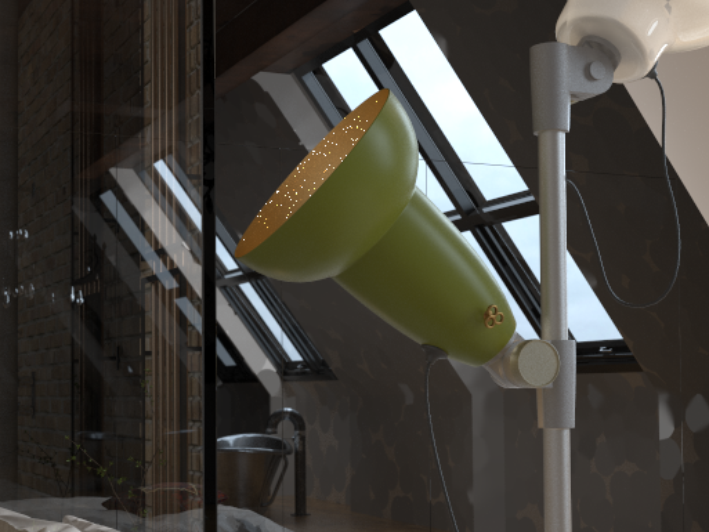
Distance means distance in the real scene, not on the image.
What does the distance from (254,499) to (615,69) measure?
12.5 feet

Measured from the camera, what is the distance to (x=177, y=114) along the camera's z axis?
0.84m

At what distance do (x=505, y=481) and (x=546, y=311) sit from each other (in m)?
4.28

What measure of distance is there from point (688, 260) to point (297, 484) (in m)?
2.20

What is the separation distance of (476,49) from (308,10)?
0.79m

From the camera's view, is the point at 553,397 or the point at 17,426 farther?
the point at 17,426

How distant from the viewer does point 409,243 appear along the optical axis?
961 mm

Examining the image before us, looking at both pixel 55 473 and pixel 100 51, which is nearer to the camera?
pixel 100 51

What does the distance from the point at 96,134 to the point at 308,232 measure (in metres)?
0.24

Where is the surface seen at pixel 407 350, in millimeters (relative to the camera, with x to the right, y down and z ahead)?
(216, 349, 5065)

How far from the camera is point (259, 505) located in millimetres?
4711

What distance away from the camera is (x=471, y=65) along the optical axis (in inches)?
210

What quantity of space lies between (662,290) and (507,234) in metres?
0.86

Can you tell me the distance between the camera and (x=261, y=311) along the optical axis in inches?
189

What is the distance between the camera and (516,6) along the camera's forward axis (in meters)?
5.47

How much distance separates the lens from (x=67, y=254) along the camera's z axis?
1.13 meters

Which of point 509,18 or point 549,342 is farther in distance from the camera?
point 509,18

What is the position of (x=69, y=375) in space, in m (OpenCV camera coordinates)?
(-0.26, 0.10, 1.11)

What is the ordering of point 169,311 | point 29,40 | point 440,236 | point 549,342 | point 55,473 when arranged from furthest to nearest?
1. point 29,40
2. point 55,473
3. point 549,342
4. point 440,236
5. point 169,311

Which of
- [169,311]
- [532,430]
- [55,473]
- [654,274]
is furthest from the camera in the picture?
[654,274]

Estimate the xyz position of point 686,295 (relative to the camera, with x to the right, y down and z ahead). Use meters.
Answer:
(1.53, 0.14, 5.74)

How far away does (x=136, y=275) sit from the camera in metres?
0.92

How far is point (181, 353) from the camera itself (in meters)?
0.81
